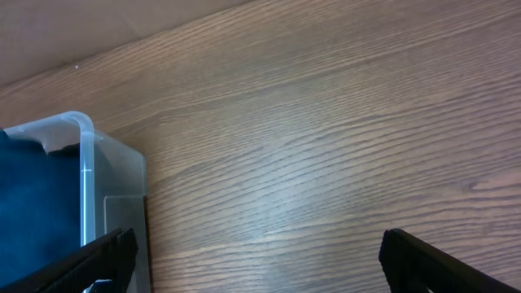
Q: Do you need to move left to be aligned with the blue cloth at x=29, y=170?
A: yep
Q: Robot, how far forward along the tool axis is the blue cloth at x=29, y=170 from your fingertips?
A: 9.4 inches
